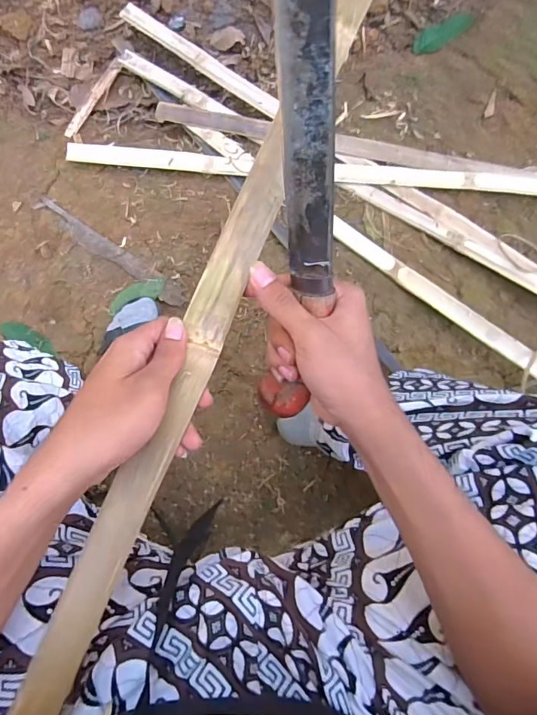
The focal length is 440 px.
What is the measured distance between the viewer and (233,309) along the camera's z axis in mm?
331

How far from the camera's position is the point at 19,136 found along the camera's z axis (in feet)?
2.418

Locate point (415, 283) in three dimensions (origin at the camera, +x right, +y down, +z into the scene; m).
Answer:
(0.248, -0.132, 0.780)

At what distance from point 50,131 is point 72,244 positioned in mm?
242

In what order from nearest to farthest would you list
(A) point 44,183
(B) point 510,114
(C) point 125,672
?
(C) point 125,672 → (A) point 44,183 → (B) point 510,114

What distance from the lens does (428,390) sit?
2.072 ft

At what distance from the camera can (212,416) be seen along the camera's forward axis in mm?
761

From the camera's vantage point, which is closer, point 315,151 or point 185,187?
point 315,151

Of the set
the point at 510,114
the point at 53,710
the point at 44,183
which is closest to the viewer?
the point at 53,710

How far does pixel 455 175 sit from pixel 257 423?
56.4 cm

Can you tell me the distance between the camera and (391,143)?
0.806 metres

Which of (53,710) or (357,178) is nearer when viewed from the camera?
(53,710)

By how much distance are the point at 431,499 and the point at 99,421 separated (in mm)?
224

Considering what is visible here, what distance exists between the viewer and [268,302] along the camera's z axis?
30.0 cm

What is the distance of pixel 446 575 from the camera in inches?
12.87

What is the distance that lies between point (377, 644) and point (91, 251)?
0.683 metres

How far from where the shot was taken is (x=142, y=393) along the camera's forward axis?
0.270 meters

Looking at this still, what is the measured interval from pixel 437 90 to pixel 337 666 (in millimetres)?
910

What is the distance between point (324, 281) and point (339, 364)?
58mm

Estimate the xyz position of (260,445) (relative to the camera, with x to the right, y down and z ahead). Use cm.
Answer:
(-1.9, 14.8, 77.3)

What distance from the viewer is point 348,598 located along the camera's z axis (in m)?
0.420

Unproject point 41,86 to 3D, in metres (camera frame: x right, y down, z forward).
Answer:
(-0.464, -0.554, 0.810)

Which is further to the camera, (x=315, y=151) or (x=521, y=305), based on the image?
(x=521, y=305)
